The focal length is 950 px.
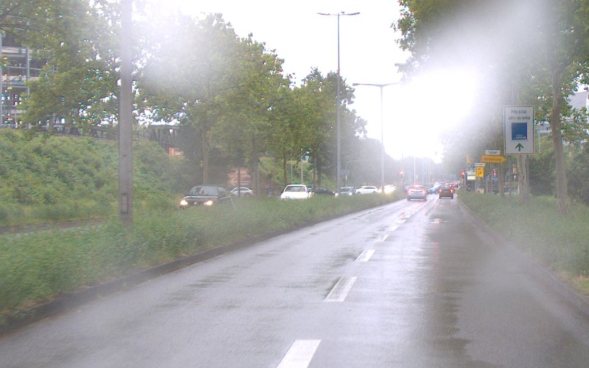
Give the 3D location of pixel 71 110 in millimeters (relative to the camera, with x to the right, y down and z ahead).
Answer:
(-10424, -3316, 46105)

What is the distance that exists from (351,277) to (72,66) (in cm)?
3076

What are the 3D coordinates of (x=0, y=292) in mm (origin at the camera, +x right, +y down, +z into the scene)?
(-2913, 1037, 9854)

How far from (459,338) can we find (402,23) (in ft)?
103

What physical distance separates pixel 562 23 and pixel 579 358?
2032 centimetres

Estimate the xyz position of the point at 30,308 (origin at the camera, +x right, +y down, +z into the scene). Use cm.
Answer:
(-268, 121, 1002)

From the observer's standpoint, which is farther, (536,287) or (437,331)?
(536,287)

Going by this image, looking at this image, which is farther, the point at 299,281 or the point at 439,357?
the point at 299,281

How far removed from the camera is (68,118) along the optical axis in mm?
46135

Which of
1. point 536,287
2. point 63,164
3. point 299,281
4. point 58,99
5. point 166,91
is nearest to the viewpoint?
point 536,287

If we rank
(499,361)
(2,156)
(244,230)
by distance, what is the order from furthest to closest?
1. (2,156)
2. (244,230)
3. (499,361)

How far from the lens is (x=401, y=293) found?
41.8 feet

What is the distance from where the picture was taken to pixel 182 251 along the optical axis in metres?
17.0

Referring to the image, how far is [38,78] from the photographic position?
41.2 meters

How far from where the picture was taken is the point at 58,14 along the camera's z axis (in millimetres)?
29054

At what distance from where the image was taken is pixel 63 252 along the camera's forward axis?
11583 mm

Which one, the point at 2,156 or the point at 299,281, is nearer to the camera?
the point at 299,281

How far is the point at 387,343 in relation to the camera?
855cm

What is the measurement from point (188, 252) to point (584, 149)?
46160mm

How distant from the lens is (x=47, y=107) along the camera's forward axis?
42812 millimetres

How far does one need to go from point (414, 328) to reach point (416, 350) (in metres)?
1.27

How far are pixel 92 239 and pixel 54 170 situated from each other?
60.7m

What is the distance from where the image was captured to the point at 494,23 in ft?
85.2
